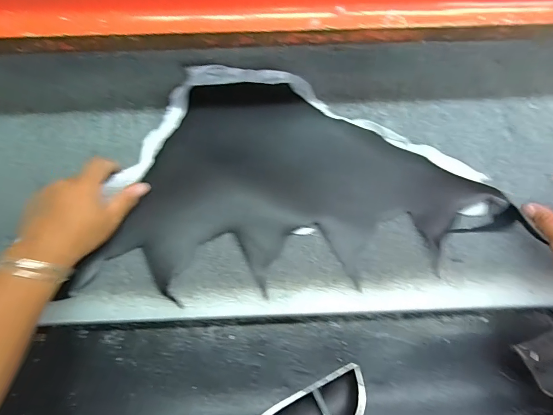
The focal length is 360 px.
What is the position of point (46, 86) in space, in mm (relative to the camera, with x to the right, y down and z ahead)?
(-352, -185, 550)

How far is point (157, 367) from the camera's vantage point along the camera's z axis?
15.88 inches

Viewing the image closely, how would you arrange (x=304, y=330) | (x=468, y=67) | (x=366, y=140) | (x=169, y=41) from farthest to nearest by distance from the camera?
(x=468, y=67), (x=366, y=140), (x=304, y=330), (x=169, y=41)

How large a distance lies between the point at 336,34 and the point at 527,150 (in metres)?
0.308

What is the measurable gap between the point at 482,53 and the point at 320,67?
24.4 cm

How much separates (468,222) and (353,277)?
0.159 meters

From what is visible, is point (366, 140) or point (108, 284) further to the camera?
point (366, 140)

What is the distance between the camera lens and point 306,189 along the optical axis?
442 mm

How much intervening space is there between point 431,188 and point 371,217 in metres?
0.088

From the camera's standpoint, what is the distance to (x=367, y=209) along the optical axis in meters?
0.436

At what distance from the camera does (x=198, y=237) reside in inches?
16.75

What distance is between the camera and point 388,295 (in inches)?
15.87

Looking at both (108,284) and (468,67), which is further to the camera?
(468,67)

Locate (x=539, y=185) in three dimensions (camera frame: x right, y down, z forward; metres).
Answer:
(0.329, -0.028, 0.444)

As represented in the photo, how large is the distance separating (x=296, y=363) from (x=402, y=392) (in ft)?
0.393

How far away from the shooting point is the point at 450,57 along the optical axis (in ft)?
1.703

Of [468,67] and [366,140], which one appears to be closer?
[366,140]

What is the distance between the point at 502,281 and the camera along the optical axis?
406 mm

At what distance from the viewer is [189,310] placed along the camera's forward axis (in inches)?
15.47

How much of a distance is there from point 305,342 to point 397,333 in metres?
0.109

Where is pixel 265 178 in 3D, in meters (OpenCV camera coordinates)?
(-0.013, -0.036, 0.448)

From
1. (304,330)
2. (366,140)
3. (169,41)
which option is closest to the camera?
(169,41)

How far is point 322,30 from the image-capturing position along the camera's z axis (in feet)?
1.198
